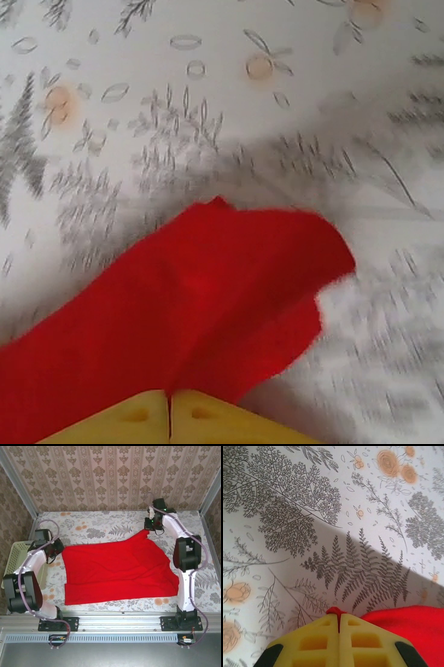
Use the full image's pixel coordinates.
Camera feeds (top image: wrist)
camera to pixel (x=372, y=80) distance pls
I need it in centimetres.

16.3

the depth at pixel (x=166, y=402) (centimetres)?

8.3

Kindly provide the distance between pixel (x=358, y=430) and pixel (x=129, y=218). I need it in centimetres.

10.9

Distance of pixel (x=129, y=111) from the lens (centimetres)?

17.6

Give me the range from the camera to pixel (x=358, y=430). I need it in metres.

0.164

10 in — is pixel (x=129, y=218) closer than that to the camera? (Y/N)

Y

